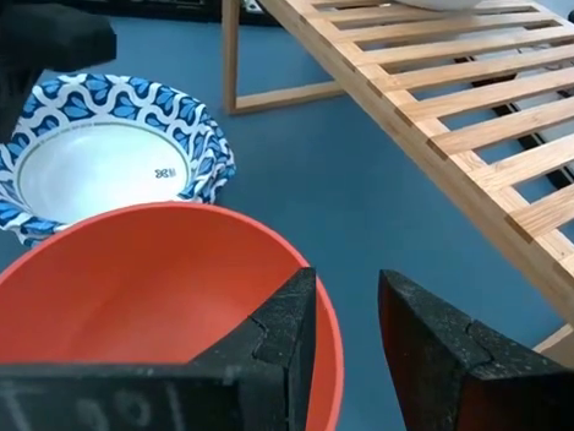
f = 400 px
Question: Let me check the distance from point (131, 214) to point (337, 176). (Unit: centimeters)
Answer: About 25.2 centimeters.

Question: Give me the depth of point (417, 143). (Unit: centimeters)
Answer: About 20.7 centimeters.

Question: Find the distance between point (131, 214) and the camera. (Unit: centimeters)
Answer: About 21.4 centimeters.

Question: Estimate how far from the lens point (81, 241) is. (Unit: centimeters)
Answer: About 20.6 centimeters.

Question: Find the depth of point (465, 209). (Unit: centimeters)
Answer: About 19.1 centimeters.

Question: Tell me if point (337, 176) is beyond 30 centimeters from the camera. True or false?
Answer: True.

